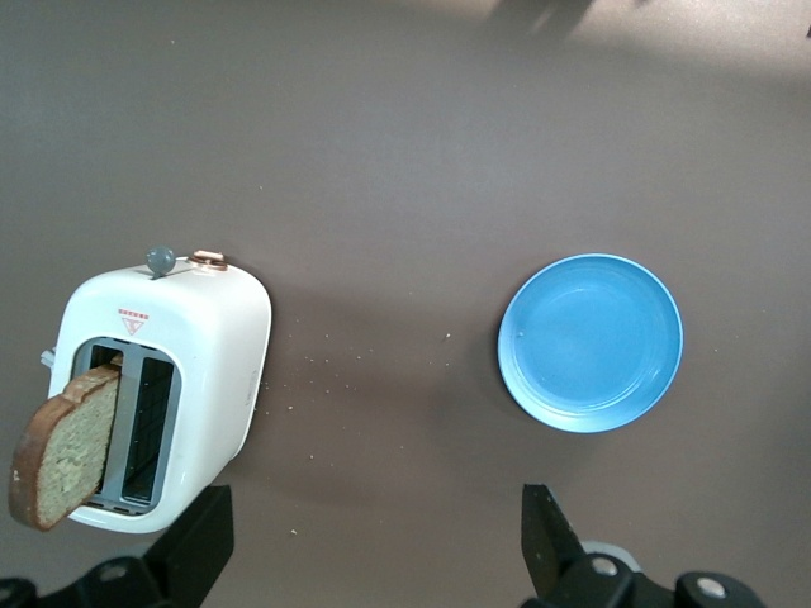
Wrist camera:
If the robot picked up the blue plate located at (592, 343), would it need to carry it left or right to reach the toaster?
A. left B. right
A
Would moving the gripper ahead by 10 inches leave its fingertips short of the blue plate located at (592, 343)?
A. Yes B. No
A
